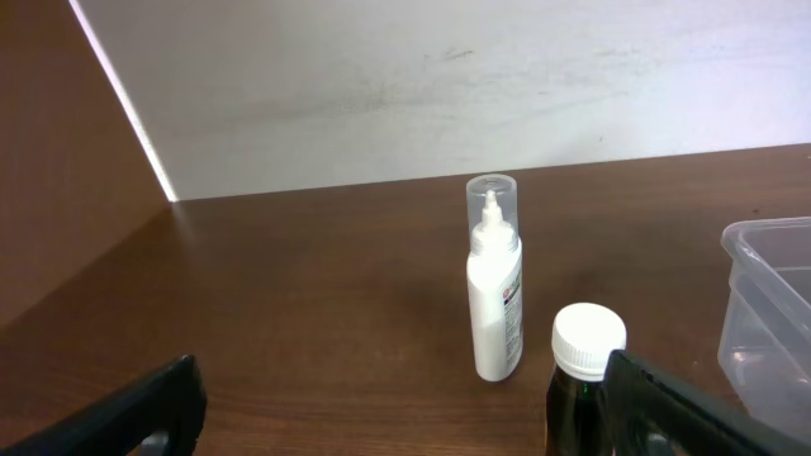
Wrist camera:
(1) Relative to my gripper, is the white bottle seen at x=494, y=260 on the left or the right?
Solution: Right
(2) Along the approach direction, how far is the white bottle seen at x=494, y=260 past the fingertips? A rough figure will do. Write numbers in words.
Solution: Six inches
